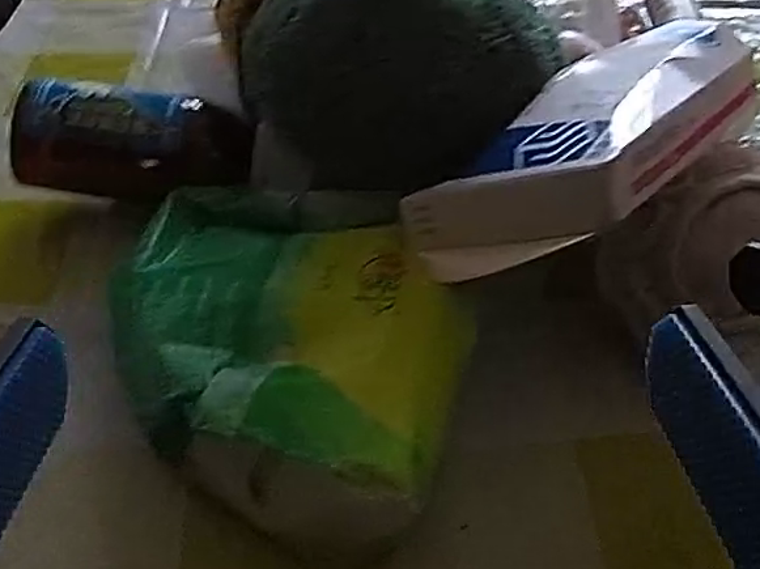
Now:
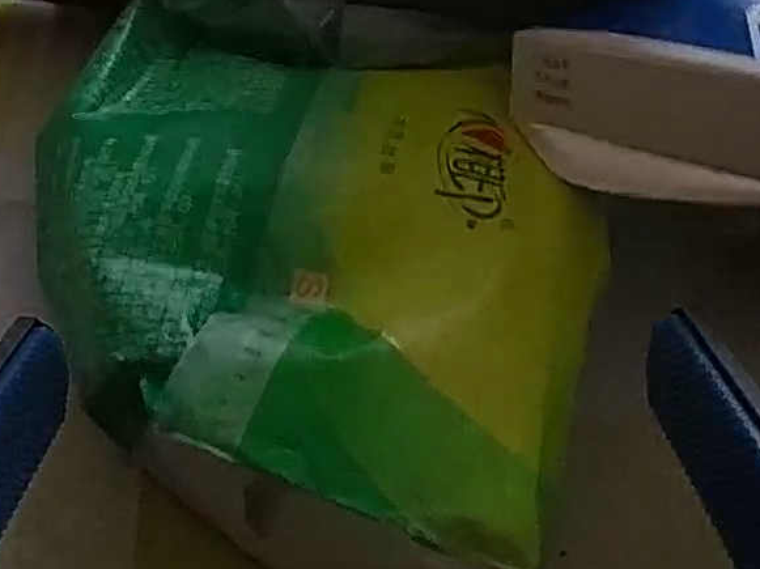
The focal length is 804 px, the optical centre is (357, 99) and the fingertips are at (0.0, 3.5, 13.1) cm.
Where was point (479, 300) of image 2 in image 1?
[378, 351]
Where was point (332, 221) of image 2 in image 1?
[294, 317]
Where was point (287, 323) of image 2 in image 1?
[265, 370]
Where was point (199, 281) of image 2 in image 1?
[216, 354]
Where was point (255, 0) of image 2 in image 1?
[248, 192]
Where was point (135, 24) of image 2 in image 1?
[170, 212]
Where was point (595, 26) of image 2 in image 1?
[447, 180]
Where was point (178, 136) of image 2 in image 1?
[200, 277]
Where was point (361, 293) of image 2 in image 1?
[310, 353]
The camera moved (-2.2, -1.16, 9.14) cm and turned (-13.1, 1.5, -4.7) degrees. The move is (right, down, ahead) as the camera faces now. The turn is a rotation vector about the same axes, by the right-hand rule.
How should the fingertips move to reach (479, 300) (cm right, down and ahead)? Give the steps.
Match in image 1: (378, 351)
Lens distortion: too large to triangulate
Depth ≈ 11.6 cm
Right of the camera = (x − centre x) × depth ÷ focal length = (479 − 357) × 11.6 ÷ 804 = 1.8 cm
Down from the camera = (y − centre y) × depth ÷ focal length = (300 − 99) × 11.6 ÷ 804 = 2.9 cm
Offset = (right, down, depth) − fingertips = (1.8, 2.9, 11.6) − (0.0, 3.5, 13.1) = (1.8, -0.6, -1.5) cm
Between the fingers? yes
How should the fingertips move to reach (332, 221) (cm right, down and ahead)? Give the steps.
Match in image 1: (294, 317)
Lens distortion: too large to triangulate
Depth ≈ 12.8 cm
Right of the camera = (x − centre x) × depth ÷ focal length = (332 − 357) × 12.8 ÷ 804 = -0.4 cm
Down from the camera = (y − centre y) × depth ÷ focal length = (221 − 99) × 12.8 ÷ 804 = 1.9 cm
Offset = (right, down, depth) − fingertips = (-0.4, 1.9, 12.8) − (0.0, 3.5, 13.1) = (-0.4, -1.6, -0.3) cm
Between the fingers? maybe
